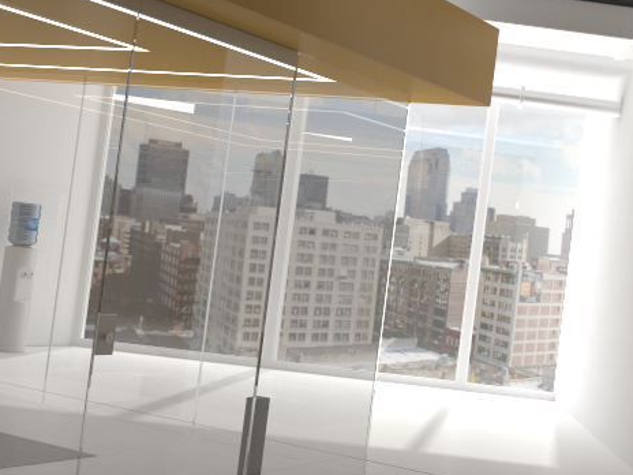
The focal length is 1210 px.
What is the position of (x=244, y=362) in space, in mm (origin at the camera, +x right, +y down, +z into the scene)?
(-504, 893, 8799)

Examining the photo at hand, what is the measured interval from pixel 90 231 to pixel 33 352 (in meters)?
0.79

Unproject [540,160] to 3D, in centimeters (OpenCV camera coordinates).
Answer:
(333, -115, 1773)

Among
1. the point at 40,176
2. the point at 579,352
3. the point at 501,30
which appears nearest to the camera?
the point at 40,176

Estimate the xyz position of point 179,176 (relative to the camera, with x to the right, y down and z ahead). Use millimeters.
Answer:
(-881, -396, 7997)

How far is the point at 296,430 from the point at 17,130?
3.65 metres

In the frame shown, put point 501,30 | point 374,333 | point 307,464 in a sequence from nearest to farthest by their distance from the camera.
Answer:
point 307,464 → point 374,333 → point 501,30

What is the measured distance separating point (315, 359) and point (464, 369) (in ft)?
27.9

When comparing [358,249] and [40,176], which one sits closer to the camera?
[40,176]

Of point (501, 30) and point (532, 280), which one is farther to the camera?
point (532, 280)

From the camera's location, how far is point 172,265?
8.03 m

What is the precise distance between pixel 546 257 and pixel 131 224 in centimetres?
1104

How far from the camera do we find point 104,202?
745cm

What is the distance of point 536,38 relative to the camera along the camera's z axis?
1145 cm

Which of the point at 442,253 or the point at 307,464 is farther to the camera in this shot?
the point at 442,253

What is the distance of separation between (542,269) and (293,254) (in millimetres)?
9248

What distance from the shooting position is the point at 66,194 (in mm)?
7182

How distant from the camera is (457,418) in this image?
1460 centimetres

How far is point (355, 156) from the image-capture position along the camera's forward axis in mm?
9746

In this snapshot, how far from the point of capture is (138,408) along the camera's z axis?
25.9ft

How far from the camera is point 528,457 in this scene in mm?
12150

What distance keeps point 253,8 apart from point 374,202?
284cm

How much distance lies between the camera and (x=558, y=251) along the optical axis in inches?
697
